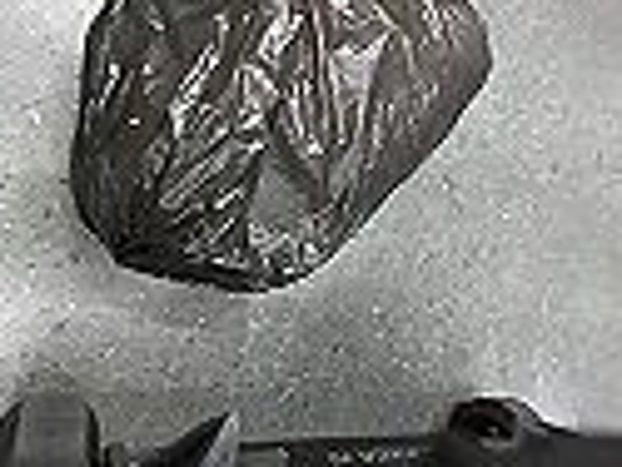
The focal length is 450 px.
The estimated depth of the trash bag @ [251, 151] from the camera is 12.3 in.
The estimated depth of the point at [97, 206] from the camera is 13.4 in.
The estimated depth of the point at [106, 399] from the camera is 18.0 in.
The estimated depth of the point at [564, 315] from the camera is 32.9 in.
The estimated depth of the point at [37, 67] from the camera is 16.2 in.
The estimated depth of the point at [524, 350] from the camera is 31.2 in.
